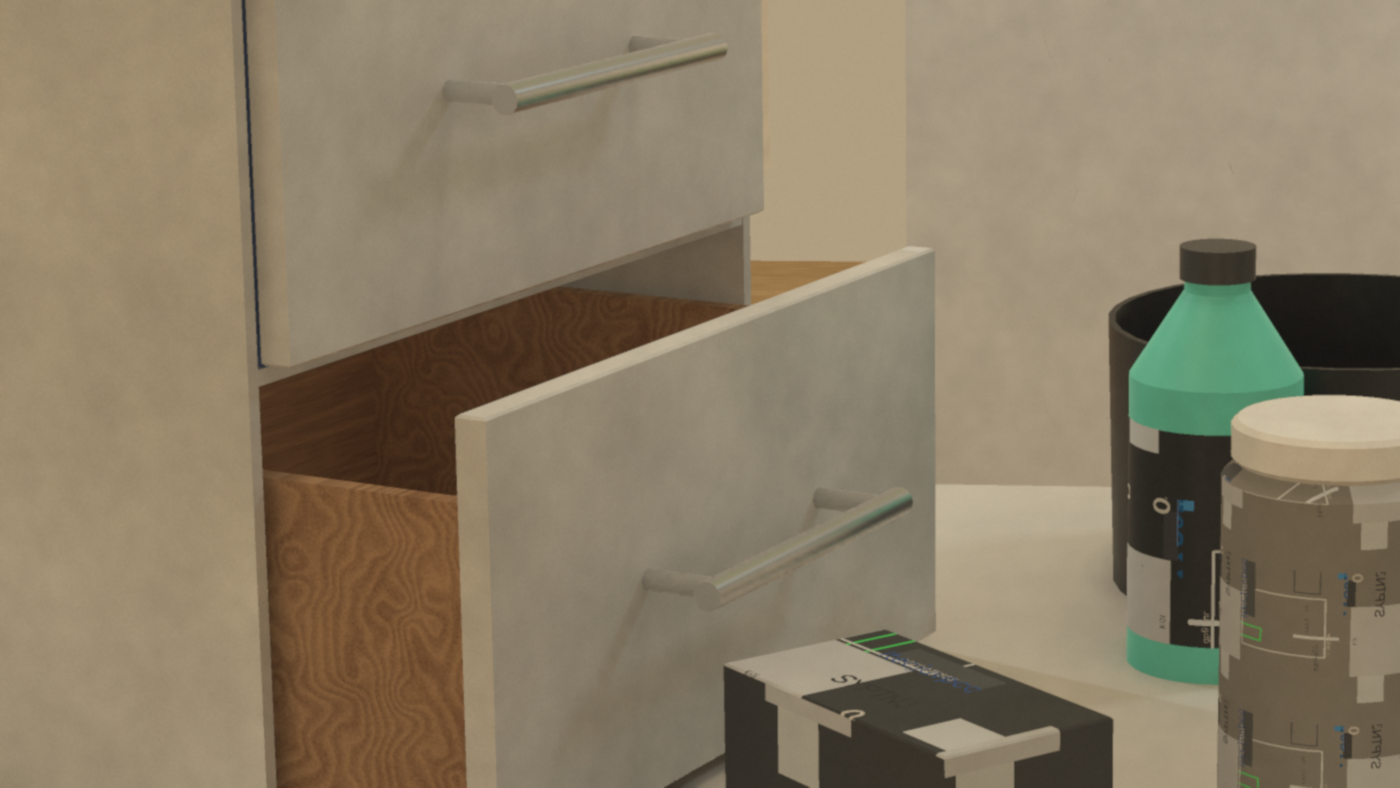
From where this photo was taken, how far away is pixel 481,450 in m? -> 1.22
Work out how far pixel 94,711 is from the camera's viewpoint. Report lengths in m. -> 1.31
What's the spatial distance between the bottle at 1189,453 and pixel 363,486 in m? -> 0.36
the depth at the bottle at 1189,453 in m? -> 1.45
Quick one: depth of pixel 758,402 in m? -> 1.37
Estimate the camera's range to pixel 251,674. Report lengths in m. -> 1.27
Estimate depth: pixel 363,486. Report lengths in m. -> 1.25
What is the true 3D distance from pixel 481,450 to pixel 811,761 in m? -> 0.16
